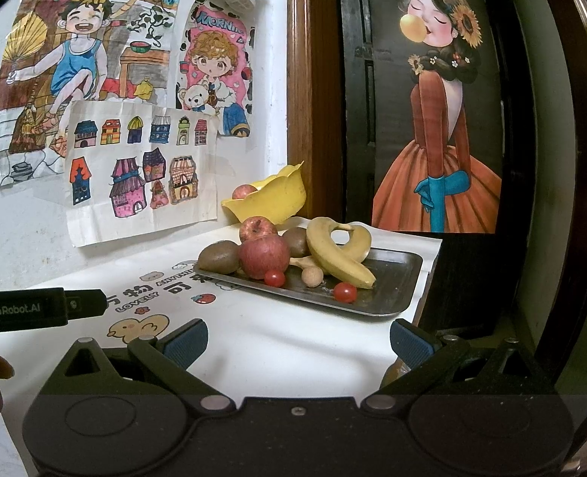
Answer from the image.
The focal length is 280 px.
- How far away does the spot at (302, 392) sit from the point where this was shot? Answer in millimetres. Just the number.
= 182
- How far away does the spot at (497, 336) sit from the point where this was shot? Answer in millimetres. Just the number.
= 1107
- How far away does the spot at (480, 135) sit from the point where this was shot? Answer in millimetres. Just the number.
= 892
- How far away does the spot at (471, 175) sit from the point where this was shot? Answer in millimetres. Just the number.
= 935
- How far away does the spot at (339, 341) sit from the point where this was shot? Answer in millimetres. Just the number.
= 244
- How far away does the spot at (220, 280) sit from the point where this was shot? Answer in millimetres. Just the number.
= 351
